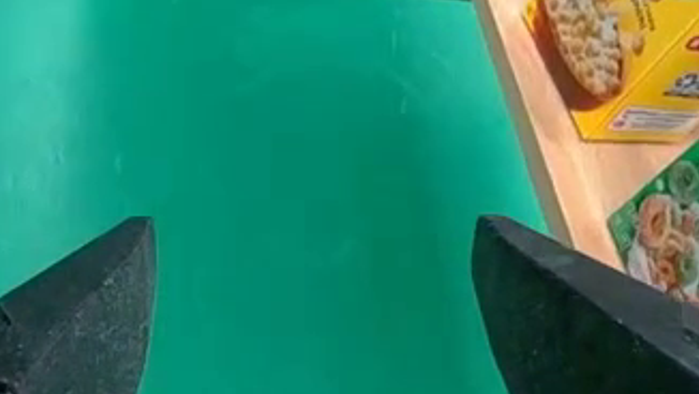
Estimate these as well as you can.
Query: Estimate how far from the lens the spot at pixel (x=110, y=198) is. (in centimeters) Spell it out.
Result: Thirty-seven centimetres.
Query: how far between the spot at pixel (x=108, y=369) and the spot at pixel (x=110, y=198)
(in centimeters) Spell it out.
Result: Thirty centimetres.
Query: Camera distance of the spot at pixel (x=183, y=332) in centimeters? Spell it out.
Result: Thirty-four centimetres.
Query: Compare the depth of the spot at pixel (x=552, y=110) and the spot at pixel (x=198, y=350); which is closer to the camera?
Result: The spot at pixel (x=552, y=110).
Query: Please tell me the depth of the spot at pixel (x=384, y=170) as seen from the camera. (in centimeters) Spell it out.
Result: Forty-three centimetres.
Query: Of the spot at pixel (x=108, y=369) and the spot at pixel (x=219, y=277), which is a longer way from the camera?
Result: The spot at pixel (x=219, y=277).
